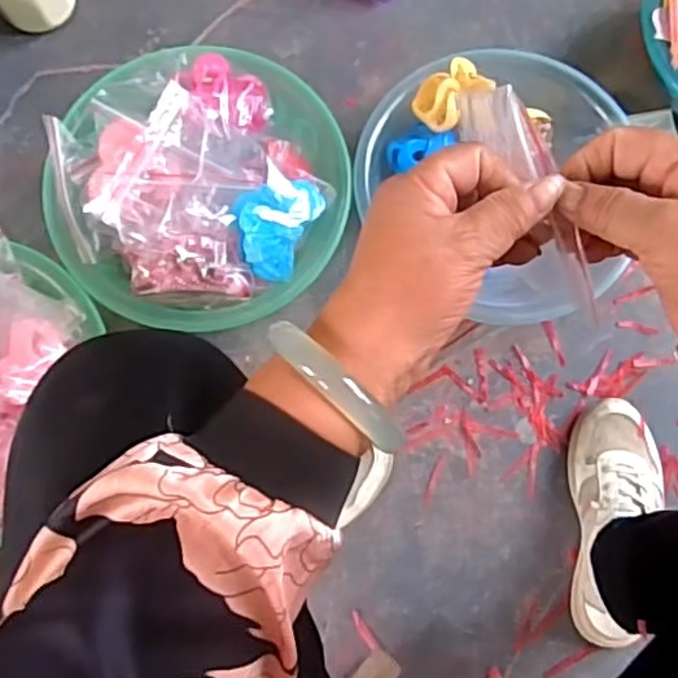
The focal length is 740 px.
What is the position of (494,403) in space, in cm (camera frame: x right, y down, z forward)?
(17.5, 7.1, 81.2)

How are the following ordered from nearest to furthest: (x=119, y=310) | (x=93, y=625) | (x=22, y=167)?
(x=93, y=625)
(x=119, y=310)
(x=22, y=167)

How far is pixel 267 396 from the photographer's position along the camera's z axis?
0.975 feet

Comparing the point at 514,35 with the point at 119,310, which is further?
the point at 514,35

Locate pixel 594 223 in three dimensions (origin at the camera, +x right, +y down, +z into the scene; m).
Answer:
(0.111, -0.050, 0.309)

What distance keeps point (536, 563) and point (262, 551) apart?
57.6 centimetres

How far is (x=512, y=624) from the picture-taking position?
0.763 m

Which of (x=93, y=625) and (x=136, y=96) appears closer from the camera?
(x=93, y=625)

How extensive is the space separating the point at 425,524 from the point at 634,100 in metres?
0.480

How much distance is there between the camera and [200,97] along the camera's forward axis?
1.941 ft

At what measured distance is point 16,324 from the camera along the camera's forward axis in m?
0.543

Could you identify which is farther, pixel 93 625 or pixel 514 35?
pixel 514 35

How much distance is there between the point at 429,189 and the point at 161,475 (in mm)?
158

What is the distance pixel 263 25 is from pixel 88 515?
55.7 cm

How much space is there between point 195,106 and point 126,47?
0.603ft

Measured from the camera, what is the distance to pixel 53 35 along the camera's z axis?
2.322 feet

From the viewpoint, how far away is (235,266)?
0.573 m

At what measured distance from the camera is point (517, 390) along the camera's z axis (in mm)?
814

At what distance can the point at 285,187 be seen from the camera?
56.8cm

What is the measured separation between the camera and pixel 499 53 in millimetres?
629

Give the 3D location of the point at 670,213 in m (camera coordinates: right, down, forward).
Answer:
(0.132, -0.050, 0.282)

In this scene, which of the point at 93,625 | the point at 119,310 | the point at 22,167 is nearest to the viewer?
the point at 93,625

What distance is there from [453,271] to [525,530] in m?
0.564
